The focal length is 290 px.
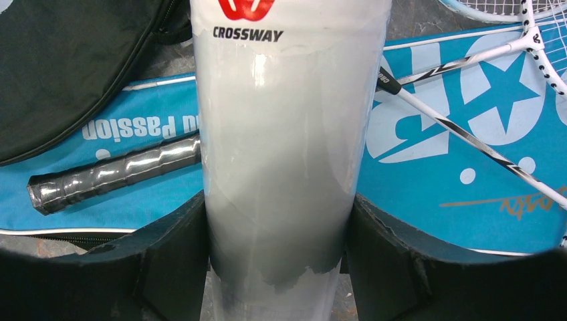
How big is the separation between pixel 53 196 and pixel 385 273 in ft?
0.733

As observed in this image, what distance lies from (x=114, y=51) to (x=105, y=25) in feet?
0.059

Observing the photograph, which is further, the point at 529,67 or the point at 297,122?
the point at 529,67

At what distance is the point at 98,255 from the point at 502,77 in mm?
322

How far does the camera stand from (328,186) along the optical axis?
94 millimetres

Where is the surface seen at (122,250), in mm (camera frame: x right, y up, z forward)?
(-40, -22, 71)

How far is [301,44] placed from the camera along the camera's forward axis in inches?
2.82

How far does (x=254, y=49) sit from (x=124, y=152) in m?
0.178

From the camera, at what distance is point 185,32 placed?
8.50 inches

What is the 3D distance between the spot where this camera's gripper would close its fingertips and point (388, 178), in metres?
0.147

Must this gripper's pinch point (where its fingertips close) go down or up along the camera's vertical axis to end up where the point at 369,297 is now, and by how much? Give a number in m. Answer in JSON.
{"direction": "down", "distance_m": 0.031}

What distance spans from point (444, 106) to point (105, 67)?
0.272 meters

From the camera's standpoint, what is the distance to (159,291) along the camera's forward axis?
3.05 inches

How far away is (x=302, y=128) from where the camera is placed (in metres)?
0.081

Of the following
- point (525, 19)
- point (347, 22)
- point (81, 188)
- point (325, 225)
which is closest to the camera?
point (347, 22)

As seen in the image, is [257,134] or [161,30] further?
[161,30]

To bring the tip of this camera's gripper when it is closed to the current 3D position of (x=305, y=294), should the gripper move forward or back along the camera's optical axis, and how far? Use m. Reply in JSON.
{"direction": "back", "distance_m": 0.033}

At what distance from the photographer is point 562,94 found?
0.254 meters

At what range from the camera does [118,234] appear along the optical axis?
22.7 centimetres

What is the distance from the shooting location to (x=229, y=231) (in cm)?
10.4

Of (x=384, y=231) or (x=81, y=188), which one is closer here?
(x=384, y=231)

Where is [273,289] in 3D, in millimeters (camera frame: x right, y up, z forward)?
(-3, -49, 112)

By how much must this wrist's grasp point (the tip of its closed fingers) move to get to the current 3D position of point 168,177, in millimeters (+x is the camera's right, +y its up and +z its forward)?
(-90, 4, 81)

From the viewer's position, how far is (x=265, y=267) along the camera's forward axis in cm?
10.7

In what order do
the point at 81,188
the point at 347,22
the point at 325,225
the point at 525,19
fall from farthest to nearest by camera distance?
the point at 525,19, the point at 81,188, the point at 325,225, the point at 347,22

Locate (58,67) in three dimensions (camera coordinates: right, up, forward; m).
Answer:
(-0.153, 0.064, 0.196)
